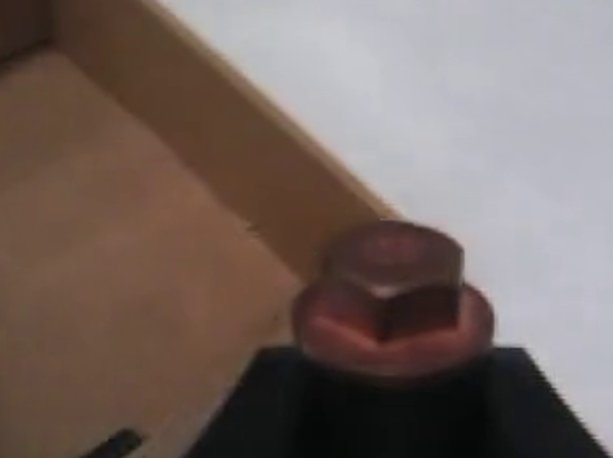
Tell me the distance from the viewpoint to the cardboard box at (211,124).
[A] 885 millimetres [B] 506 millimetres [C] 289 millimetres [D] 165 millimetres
[C] 289 millimetres
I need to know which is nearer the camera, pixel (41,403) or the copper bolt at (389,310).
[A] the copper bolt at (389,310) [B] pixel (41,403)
[A] the copper bolt at (389,310)
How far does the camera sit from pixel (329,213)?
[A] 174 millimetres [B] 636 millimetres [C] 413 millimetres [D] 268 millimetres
[D] 268 millimetres
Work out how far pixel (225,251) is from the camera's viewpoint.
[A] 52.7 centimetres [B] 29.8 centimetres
[B] 29.8 centimetres
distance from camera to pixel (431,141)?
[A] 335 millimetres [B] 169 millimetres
[A] 335 millimetres
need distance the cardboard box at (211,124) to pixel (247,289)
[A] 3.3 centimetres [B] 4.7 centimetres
[B] 4.7 centimetres
